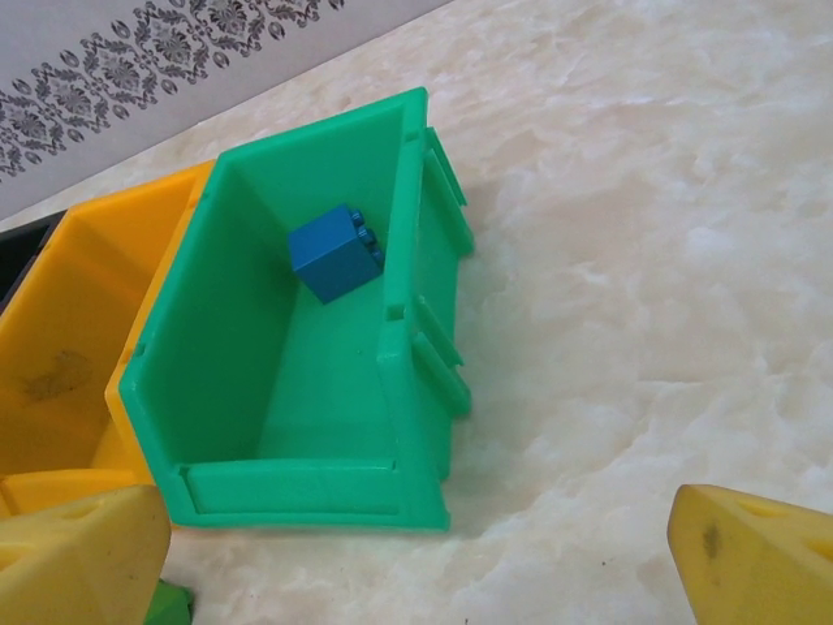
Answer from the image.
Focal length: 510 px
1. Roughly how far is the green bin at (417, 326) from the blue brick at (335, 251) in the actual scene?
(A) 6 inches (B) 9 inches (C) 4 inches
C
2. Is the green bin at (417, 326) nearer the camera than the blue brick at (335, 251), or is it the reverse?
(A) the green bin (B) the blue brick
A
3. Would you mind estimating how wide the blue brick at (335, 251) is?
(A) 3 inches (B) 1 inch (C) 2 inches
C
